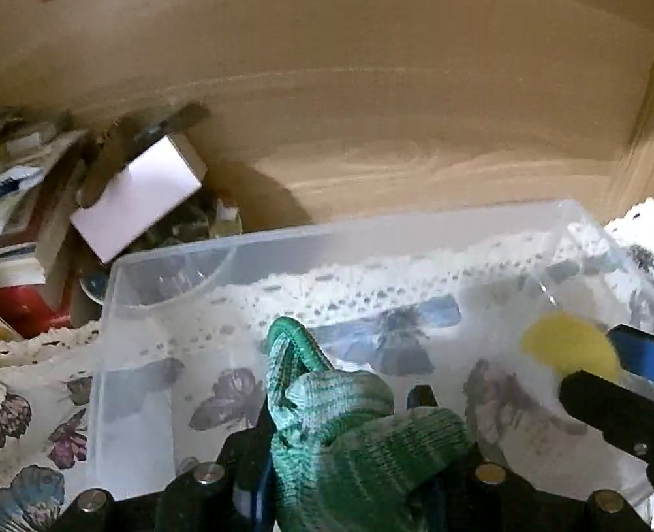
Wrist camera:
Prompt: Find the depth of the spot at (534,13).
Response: 0.238 m

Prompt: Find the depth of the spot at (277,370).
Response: 0.112 m

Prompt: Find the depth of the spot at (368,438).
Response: 0.077 m

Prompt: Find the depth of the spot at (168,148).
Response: 0.188 m

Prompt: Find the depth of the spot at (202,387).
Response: 0.203 m

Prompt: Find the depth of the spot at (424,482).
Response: 0.076 m

